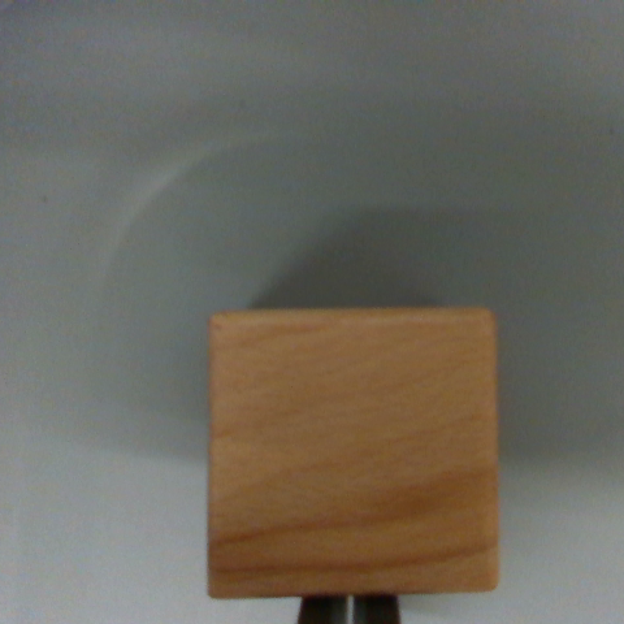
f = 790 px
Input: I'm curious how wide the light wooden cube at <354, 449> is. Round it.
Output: Around 4 centimeters.
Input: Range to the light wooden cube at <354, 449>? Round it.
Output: Around 12 centimeters.
